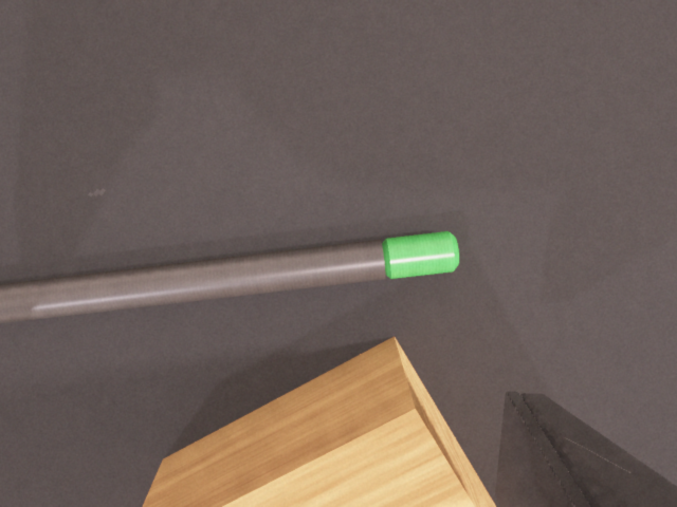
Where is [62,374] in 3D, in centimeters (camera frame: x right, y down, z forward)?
(-5.4, 2.4, 11.7)

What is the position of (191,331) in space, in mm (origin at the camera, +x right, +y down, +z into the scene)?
(-28, 15, 116)

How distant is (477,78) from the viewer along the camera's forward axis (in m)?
0.105

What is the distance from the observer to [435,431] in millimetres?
98

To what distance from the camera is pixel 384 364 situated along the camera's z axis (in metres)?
0.108

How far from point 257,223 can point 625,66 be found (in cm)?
6.8

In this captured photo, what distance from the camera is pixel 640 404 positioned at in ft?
0.399

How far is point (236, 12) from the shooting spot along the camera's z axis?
102mm

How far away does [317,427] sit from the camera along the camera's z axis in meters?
0.101

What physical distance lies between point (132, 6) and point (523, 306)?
0.087 metres

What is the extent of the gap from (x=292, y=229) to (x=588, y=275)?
5.5 cm

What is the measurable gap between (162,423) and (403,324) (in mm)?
51

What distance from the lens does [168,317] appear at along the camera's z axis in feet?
0.377

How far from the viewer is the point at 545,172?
4.32 inches

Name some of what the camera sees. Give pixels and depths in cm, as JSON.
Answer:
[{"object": "pen", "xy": [161, 285], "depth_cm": 10.6}]
